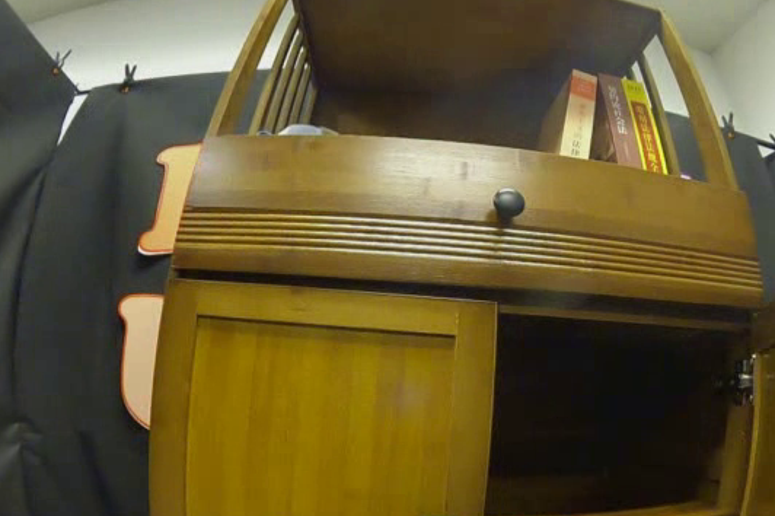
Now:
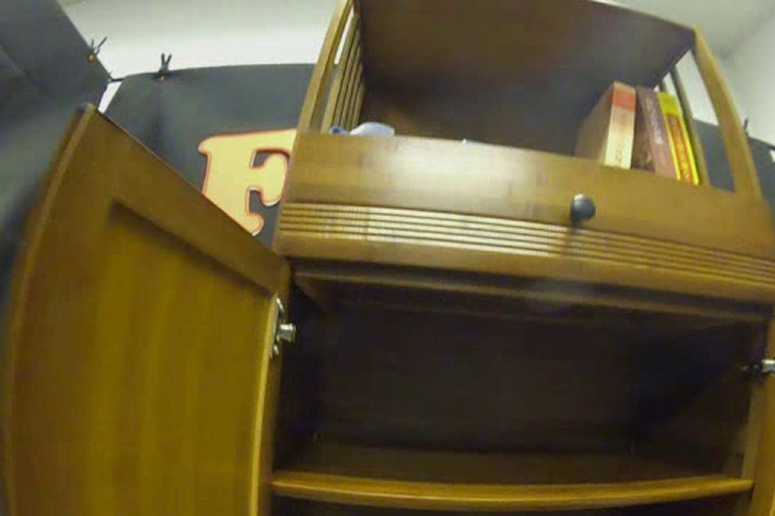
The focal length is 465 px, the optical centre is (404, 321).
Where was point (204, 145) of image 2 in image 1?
[162, 155]
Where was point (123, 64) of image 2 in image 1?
[90, 77]
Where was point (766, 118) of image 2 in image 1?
[755, 113]
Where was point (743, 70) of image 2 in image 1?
[731, 64]
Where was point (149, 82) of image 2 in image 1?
[114, 93]
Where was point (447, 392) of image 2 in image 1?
hidden
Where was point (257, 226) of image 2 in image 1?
hidden
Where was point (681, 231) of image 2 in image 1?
[636, 226]
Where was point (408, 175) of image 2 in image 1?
[317, 175]
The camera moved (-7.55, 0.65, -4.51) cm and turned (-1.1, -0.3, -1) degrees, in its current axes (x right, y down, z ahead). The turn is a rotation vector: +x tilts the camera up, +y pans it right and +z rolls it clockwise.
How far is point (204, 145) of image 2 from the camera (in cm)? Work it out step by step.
In image 1: (162, 155)
Lens distortion: too large to triangulate
Estimated depth ≈ 92.3 cm
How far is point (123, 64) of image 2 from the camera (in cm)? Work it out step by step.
In image 1: (90, 77)
Lens distortion: too large to triangulate
Estimated depth ≈ 97.7 cm
